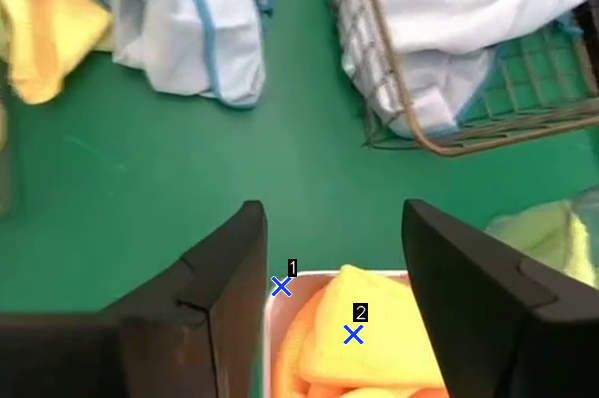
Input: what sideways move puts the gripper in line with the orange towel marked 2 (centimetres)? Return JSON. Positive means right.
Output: {"right_cm": 2.3}
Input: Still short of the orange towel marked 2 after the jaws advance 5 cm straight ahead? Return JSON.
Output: {"answer": true}
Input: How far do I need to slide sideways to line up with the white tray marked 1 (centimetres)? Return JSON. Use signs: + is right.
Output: {"right_cm": -1.6}
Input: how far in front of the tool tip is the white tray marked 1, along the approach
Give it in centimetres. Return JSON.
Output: {"answer_cm": 11.8}
